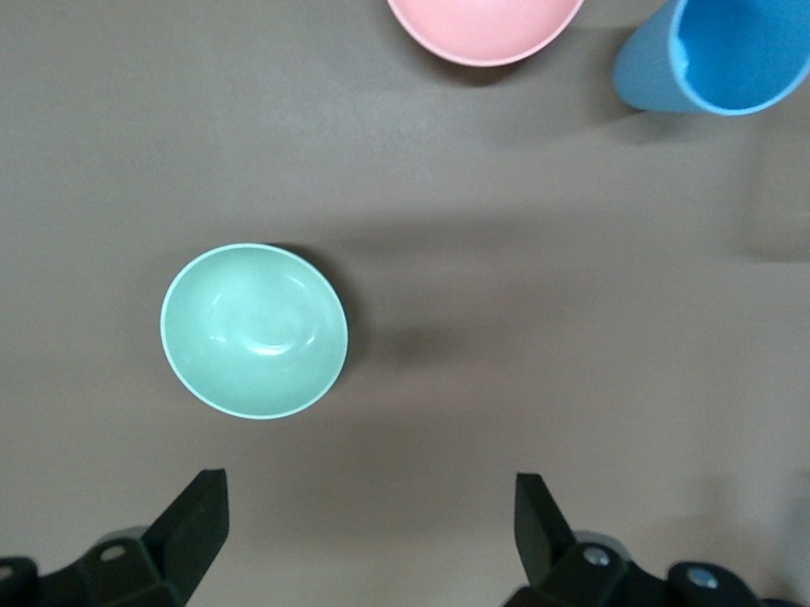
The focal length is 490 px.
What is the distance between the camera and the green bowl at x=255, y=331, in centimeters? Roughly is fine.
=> roughly 40 cm
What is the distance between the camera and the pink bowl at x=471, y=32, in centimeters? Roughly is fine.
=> roughly 34 cm
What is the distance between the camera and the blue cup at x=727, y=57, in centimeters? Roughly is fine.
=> roughly 32 cm
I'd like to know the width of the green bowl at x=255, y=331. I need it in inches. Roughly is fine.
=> roughly 5 in
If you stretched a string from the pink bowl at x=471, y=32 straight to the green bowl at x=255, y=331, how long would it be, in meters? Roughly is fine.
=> roughly 0.28 m
